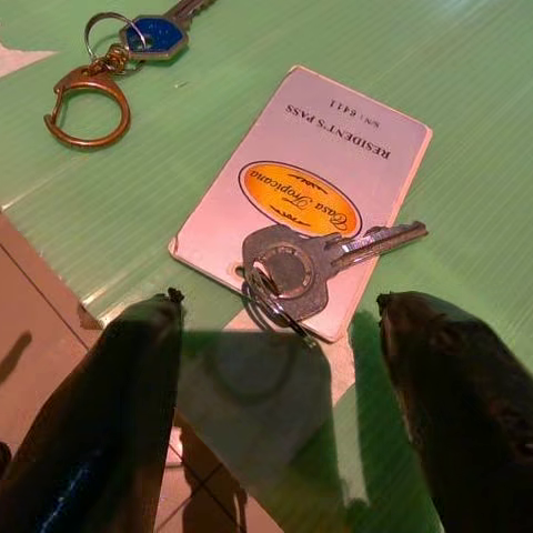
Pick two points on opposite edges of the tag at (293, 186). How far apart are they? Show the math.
Real size ≈ 4.5 cm
Edge pixels: (237, 148), (361, 234)
Size in the image = √((361 − 237)² + (234 − 148)²) = 151 px
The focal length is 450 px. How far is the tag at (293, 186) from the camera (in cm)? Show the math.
Depth = focal length × real size ÷ size in the image = 450 × 4.5 ÷ 151 = 13.4 cm
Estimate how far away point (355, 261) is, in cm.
12.3
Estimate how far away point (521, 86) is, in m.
0.168
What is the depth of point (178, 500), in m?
0.588
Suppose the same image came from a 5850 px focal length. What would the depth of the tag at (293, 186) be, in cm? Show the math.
Depth = focal length × real size ÷ size in the image = 5850 × 4.5 ÷ 151 = 174.3 cm
